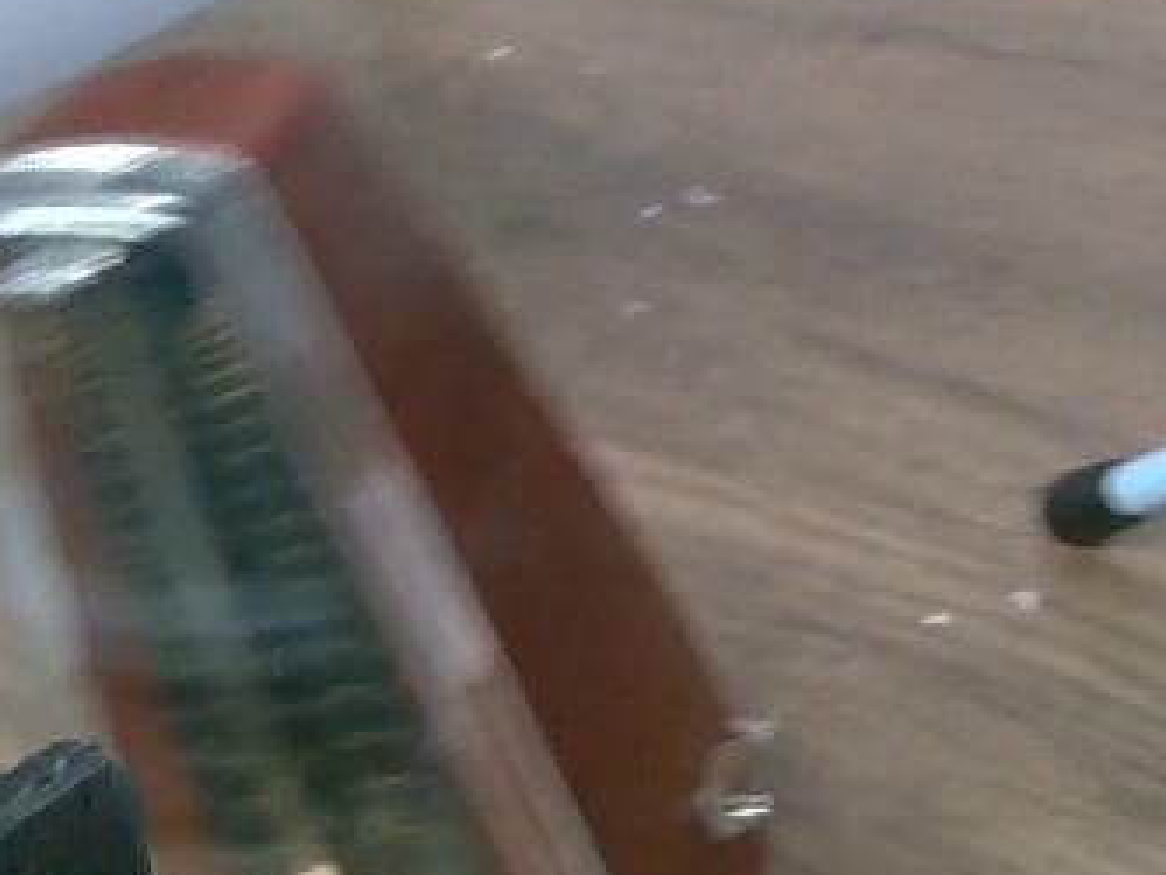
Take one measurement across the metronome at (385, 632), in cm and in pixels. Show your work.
Physical size ≈ 8.7 cm
Endpoints: (101, 721), (642, 553)
Apparent size = √((642 - 101)² + (721 - 553)²) = 566 px
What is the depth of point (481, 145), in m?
0.57
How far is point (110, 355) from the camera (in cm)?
15.1
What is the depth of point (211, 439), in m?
0.16
